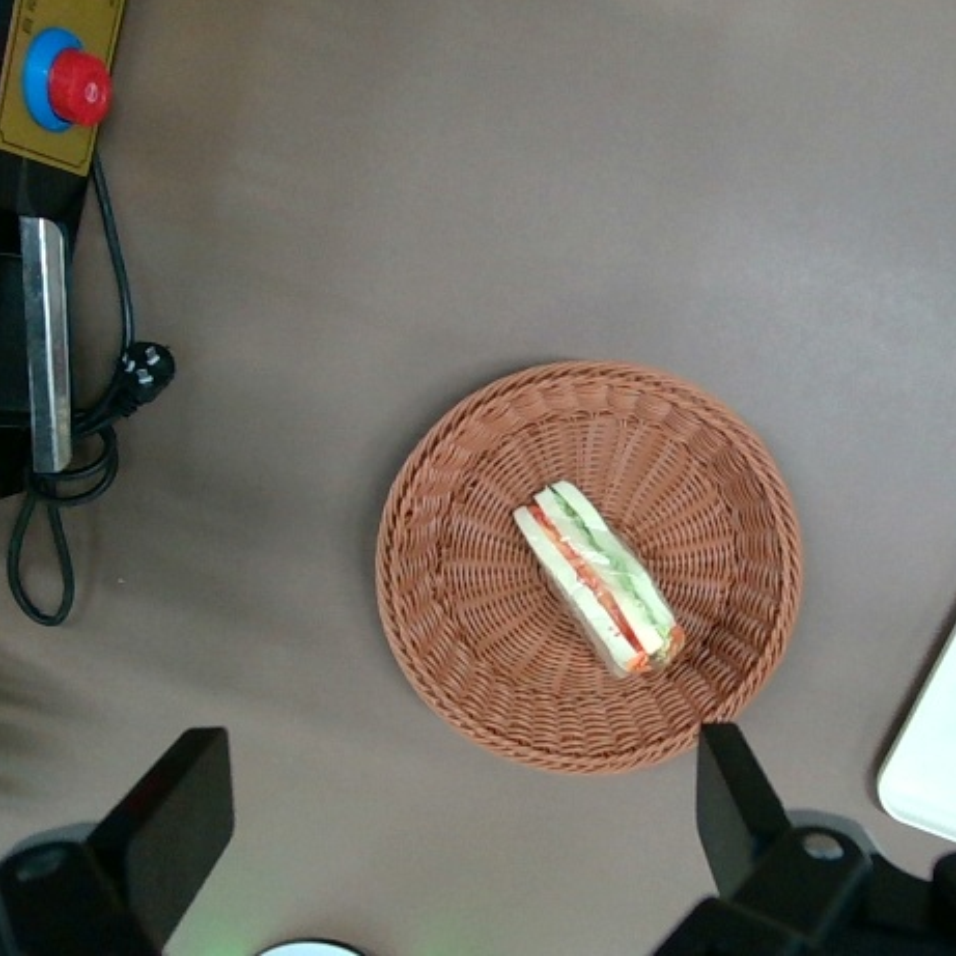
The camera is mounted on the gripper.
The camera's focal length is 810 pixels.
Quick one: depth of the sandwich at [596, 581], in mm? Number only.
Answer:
511
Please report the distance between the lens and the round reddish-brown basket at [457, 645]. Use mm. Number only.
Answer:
594
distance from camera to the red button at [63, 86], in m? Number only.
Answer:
0.472
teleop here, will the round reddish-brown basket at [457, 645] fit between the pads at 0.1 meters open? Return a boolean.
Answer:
false
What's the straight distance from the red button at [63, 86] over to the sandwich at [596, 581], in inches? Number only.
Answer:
17.2
